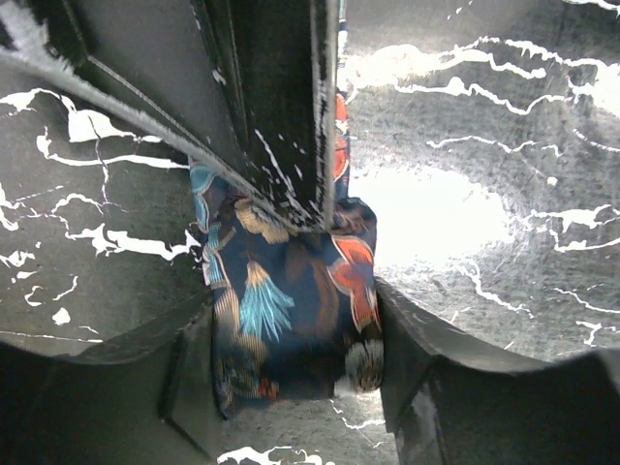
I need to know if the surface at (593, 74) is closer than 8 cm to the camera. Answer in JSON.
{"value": false}

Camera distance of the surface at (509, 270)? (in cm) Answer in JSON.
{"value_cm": 16.5}

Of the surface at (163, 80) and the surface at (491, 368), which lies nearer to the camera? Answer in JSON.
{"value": "surface at (491, 368)"}

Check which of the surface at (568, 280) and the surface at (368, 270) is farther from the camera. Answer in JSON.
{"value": "surface at (568, 280)"}

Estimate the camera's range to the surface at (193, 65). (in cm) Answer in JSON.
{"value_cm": 8.1}

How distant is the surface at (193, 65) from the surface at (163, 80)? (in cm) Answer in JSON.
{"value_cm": 1.0}

